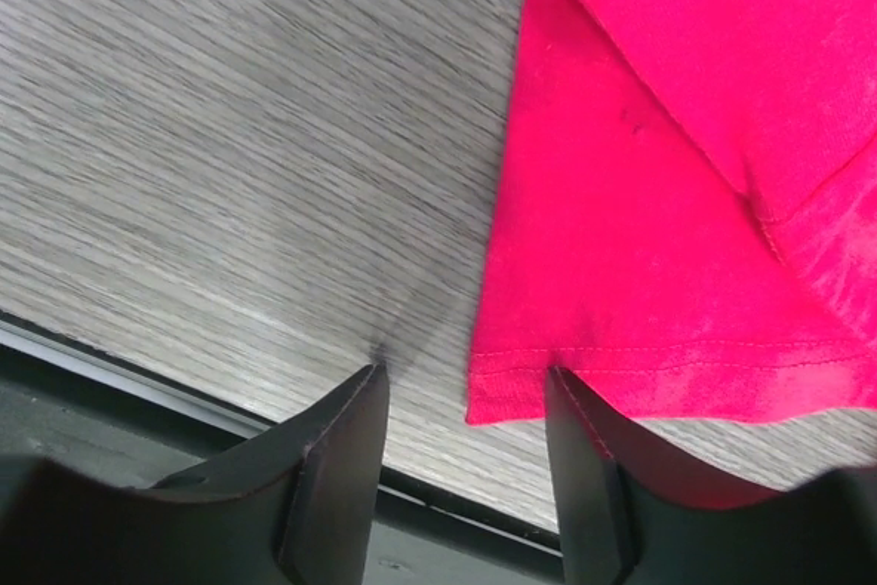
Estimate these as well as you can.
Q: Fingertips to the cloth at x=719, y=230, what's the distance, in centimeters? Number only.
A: 7.1
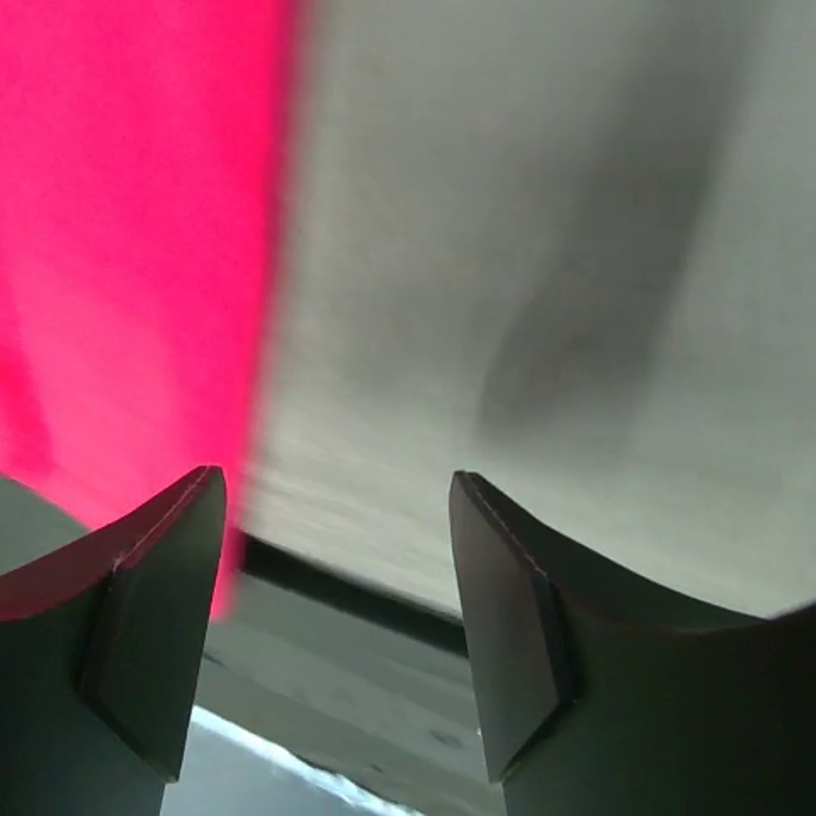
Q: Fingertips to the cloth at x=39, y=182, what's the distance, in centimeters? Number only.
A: 10.4
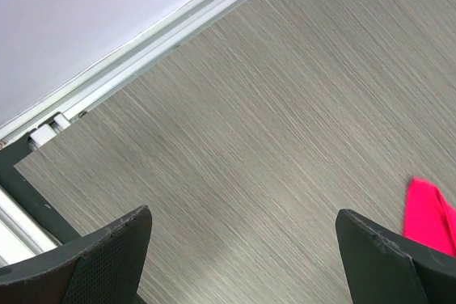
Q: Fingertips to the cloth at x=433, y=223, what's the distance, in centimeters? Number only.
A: 37.4
